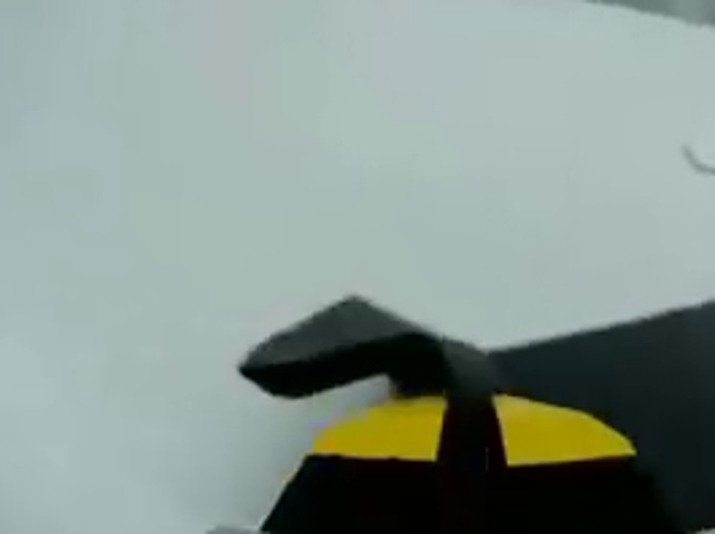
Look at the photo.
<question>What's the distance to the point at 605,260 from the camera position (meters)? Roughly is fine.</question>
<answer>0.32 m</answer>
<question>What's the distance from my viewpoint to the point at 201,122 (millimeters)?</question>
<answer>458 mm</answer>
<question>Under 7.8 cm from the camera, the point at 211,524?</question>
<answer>no</answer>
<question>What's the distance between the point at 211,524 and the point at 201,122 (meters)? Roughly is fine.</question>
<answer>0.35 m</answer>
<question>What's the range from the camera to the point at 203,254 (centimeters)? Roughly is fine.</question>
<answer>32 cm</answer>
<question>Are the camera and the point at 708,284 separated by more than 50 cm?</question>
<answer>no</answer>
